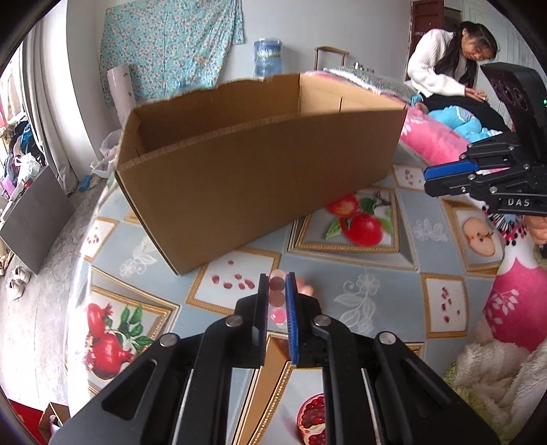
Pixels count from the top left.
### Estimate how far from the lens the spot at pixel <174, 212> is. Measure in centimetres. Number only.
12.6

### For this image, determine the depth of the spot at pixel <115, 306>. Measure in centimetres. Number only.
14.5

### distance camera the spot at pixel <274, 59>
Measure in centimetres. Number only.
139.4

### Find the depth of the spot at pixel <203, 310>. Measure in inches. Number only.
6.0

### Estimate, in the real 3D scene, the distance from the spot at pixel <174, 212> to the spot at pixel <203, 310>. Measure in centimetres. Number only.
8.0

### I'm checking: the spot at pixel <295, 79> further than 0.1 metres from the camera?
yes

